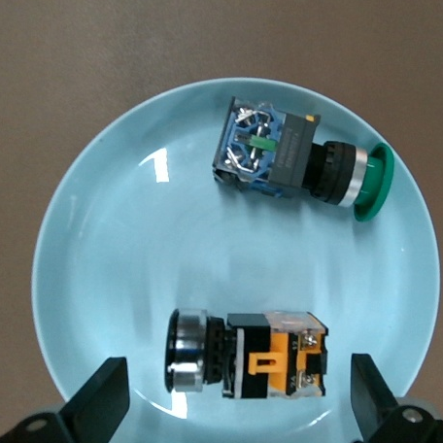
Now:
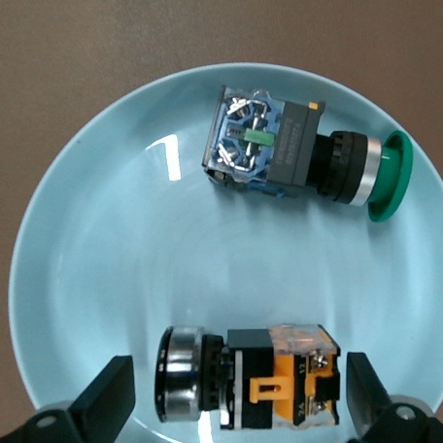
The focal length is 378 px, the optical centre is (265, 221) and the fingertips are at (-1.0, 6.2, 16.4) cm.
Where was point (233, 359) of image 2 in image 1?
[235, 335]
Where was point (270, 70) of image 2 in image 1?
[272, 85]
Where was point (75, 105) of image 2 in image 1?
[94, 108]
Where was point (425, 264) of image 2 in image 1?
[402, 261]
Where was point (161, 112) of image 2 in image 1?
[174, 117]
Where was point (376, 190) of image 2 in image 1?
[362, 194]
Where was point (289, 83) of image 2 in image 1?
[288, 97]
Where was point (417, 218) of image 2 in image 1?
[396, 220]
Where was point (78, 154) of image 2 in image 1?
[100, 151]
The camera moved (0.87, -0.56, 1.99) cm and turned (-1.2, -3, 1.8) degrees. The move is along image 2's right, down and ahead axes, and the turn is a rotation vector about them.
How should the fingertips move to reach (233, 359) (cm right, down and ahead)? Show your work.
Match in image 1: (235, 335)
Lens distortion: small
Corrected for the turn = (235, 335) rotated by (1.2, 3, -1.8) degrees = (258, 327)
Disparity in y = 327 - 359 = -32 px
Pixels from centre = 327 - 221 = 106 px
Depth = (focal length · move down - pixels from centre · move ahead) / disparity = (378 · (-0.56) - 106 · 1.99) / (-32) = (-211.68 - 210.94) / (-32) = -422.62 / (-32) = 13.2 cm
Right of the camera = (x - centre x) · depth / focal length = (233 - 265) · 13.2 / 378 = -1.1 cm
Down from the camera = (y - centre y) · depth / focal length = (359 - 221) · 13.2 / 378 = 4.8 cm
From the fingertips = (right, down, depth) - fingertips = (-1.1, 4.8, 13.2) - (-1.0, 6.2, 16.4) = (-0.1, -1.4, -3.2) cm
Would closing now pinch that exact spot? maybe
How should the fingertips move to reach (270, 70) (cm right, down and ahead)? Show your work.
Match in image 1: (272, 85)
Lens distortion: small
Corrected for the turn = (272, 85) rotated by (1.2, 3, -1.8) degrees = (288, 75)
Disparity in x = 288 - 270 = 18 px
Pixels from centre = 288 - 265 = 23 px
Depth = (focal length · move right - pixels from centre · move ahead) / disparity = (378 · 0.87 - 23 · 1.99) / 18 = (328.86 - 45.77) / 18 = 283.09 / 18 = 15.7 cm
Right of the camera = (x - centre x) · depth / focal length = (270 - 265) · 15.7 / 378 = 0.2 cm
Down from the camera = (y - centre y) · depth / focal length = (70 - 221) · 15.7 / 378 = -6.3 cm
From the fingertips = (right, down, depth) - fingertips = (0.2, -6.3, 15.7) - (-1.0, 6.2, 16.4) = (1.2, -12.5, -0.7) cm
Would closing now pinch that exact spot? no
